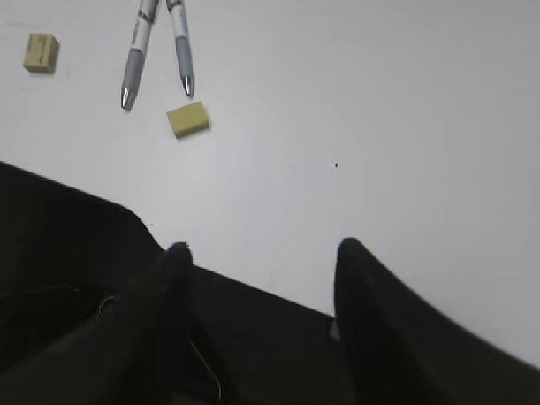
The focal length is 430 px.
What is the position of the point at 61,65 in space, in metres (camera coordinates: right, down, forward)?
(-0.175, -0.115, 0.364)

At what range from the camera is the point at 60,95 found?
358 mm

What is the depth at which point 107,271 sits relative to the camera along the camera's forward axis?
3.081 feet

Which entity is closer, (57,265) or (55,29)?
(55,29)

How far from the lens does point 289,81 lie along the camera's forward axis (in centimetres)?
36.6

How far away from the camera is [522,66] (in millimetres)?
374

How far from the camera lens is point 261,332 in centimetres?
92.6

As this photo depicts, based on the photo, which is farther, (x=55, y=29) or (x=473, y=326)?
(x=55, y=29)

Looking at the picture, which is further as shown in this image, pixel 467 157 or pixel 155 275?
pixel 467 157

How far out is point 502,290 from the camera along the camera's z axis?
327 mm

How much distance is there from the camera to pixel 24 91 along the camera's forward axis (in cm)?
35.8

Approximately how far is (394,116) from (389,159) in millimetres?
39

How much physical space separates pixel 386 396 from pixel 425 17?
0.381 m

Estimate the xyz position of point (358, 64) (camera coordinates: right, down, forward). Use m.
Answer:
(0.076, -0.120, 0.371)

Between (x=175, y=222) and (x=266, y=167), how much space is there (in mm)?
83

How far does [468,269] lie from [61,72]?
1.188 feet

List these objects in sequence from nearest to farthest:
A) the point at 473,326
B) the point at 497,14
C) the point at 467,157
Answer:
the point at 473,326 < the point at 467,157 < the point at 497,14

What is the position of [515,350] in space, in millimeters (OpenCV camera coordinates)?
(176, 106, 317)

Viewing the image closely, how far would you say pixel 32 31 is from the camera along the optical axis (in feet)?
1.215

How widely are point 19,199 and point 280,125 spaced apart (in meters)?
0.837

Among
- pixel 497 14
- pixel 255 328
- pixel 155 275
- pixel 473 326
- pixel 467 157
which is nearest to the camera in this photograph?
pixel 155 275

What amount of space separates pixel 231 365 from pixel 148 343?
2.941 feet

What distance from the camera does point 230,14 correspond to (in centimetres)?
37.9
